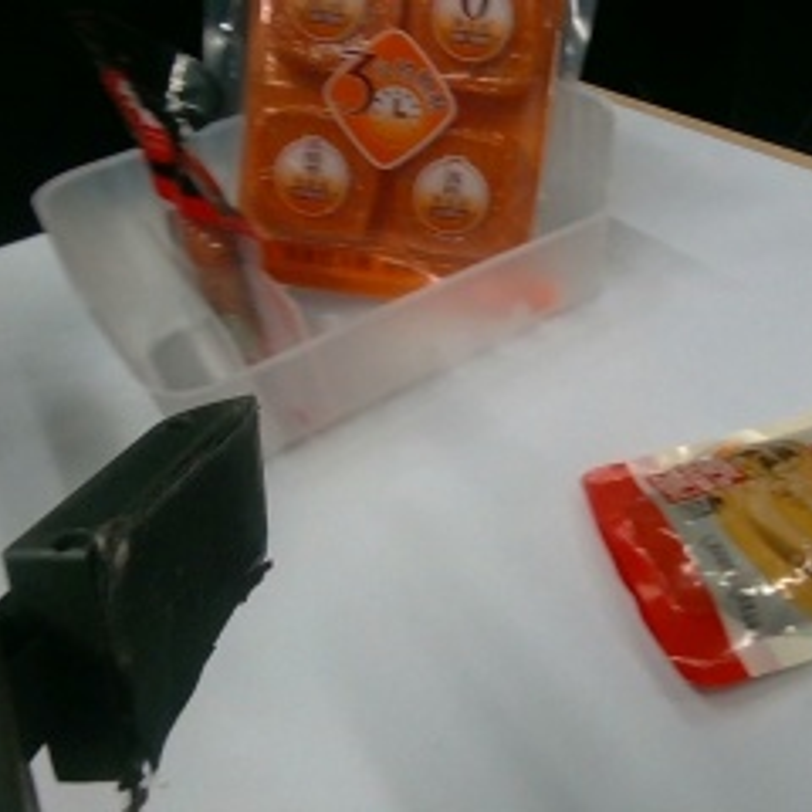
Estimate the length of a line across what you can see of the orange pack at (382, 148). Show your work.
Physical size ~ 14.5 cm
Edges: (245, 148), (543, 148)
Apparent size = 543 - 245 = 298 px
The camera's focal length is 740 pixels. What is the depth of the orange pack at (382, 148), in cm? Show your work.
Depth = focal length * physical size / apparent size = 740 * 14.5 / 298 = 36.0 cm
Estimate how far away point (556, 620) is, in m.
0.241
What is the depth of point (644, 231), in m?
0.421
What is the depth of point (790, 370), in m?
0.320
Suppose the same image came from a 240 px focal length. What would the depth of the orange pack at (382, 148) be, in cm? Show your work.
Depth = focal length * physical size / apparent size = 240 * 14.5 / 298 = 11.7 cm
